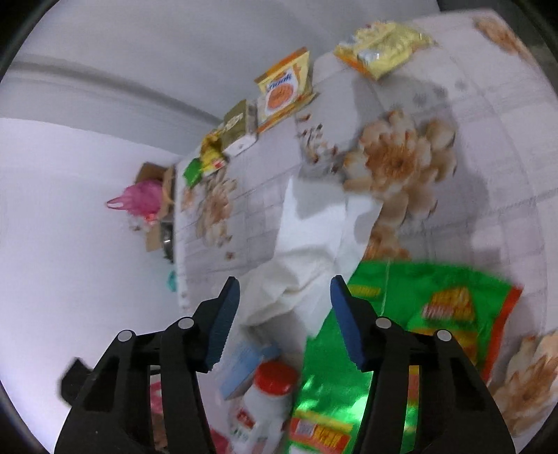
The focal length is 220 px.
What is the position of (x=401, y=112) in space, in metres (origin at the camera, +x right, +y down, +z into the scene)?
(0.099, -0.101, 0.141)

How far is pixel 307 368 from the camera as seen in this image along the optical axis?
0.15m

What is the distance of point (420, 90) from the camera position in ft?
0.42

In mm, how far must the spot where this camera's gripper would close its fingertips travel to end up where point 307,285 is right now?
65

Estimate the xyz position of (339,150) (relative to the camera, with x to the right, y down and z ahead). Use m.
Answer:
(0.051, -0.074, 0.182)

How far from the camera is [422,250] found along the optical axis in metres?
0.13

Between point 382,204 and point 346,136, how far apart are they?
74 mm

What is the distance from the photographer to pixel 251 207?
258mm

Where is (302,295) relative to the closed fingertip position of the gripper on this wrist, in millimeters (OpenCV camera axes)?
(16, 23, 64)

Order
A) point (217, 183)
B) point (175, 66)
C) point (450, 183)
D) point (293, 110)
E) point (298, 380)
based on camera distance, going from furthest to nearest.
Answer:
point (175, 66) > point (217, 183) > point (293, 110) > point (298, 380) > point (450, 183)

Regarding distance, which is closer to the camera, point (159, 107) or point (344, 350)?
point (344, 350)

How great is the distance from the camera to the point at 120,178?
1.03 m

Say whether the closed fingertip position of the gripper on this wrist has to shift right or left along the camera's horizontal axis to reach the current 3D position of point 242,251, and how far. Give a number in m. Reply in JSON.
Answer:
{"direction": "left", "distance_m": 0.052}

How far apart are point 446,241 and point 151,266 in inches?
62.40

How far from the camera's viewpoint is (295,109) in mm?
225

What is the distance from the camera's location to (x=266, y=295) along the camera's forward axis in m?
0.22

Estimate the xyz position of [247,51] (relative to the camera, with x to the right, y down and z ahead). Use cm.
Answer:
(-14.5, -70.3, 60.8)

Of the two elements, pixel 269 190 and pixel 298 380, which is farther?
pixel 269 190

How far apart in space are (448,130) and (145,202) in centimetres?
127.9

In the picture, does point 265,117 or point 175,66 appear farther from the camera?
point 175,66

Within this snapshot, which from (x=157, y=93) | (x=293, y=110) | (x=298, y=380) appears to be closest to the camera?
(x=298, y=380)

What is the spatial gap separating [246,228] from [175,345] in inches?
8.09

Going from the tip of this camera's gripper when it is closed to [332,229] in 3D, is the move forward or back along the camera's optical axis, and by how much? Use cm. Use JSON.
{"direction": "forward", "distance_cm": 5.1}

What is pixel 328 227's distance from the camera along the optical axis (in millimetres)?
183

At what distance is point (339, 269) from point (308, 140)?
0.433 feet

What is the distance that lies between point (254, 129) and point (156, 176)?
3.544 ft

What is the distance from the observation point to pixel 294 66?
21.3 cm
